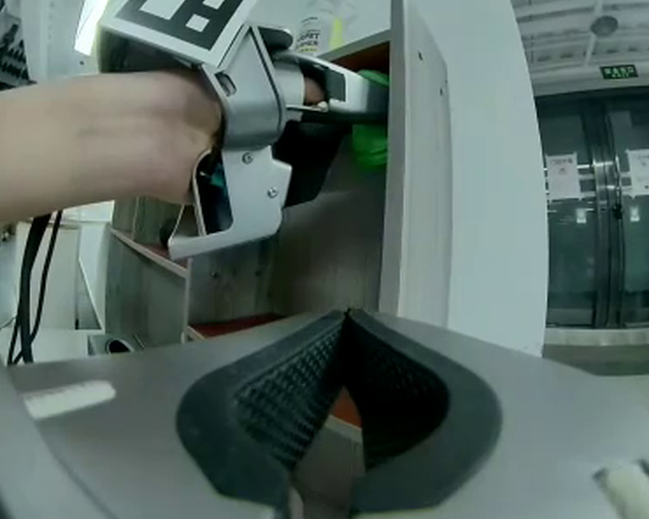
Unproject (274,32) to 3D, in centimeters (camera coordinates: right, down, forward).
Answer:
(-2.9, -11.2, 10.2)

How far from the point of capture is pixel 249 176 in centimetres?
13.0

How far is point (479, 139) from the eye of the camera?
0.725ft

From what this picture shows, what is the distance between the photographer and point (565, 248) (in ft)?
6.88

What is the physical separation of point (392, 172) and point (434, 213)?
65 mm

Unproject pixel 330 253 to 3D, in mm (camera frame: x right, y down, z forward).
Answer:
(8, -8, 346)

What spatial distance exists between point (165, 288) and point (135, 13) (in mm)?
721

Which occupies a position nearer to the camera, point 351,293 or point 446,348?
point 446,348

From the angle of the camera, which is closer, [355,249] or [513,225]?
[513,225]

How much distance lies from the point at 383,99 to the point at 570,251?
3066 millimetres

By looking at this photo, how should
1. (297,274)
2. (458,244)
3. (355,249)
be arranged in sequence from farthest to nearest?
(297,274) > (355,249) > (458,244)

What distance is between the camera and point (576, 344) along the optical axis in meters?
1.87

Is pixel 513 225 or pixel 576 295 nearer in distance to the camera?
pixel 513 225

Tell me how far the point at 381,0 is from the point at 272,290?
0.49m

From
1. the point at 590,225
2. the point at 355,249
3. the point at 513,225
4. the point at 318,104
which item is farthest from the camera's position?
the point at 590,225

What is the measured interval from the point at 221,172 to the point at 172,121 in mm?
35

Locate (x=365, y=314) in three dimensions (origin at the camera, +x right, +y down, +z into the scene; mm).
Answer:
(16, 23, 110)

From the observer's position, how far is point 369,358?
0.329ft

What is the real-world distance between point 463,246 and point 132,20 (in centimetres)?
29.5

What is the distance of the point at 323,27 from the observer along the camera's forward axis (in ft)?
0.86

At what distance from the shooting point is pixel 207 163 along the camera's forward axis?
12.8cm

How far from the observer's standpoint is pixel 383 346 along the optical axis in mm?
91

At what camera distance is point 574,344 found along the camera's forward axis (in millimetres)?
1877
